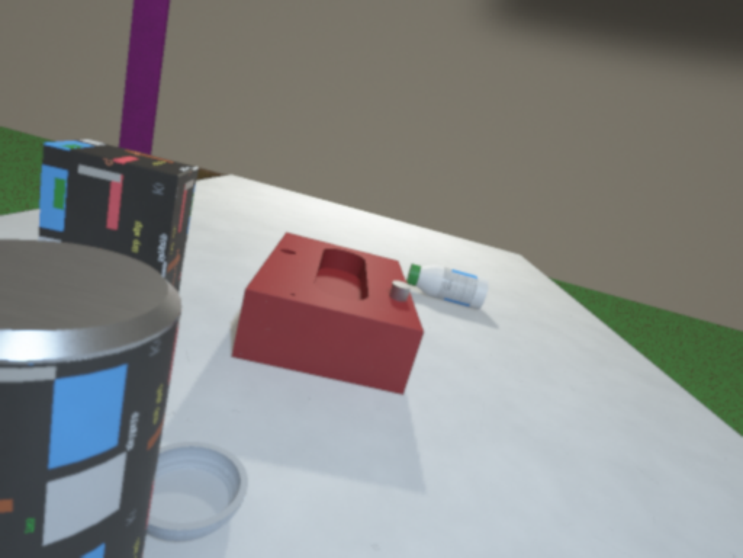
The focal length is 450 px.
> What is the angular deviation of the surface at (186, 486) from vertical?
Approx. 90 deg.
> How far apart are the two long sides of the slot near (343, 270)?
Approx. 1.8 inches.
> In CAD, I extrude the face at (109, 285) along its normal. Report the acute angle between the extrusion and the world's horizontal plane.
Approx. 90 deg.
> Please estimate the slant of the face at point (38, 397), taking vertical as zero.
Approx. 0 deg.
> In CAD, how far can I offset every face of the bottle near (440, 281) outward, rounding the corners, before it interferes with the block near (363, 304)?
Approx. 2.8 inches.
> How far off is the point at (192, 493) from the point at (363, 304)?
Approx. 7.2 inches.
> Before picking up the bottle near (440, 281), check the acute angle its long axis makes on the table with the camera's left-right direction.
Approx. 3 deg.
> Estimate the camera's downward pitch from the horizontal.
Approx. 16 deg.
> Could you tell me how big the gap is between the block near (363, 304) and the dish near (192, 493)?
Approx. 4.4 inches.
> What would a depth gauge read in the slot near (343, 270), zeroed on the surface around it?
Approx. 0.9 inches.
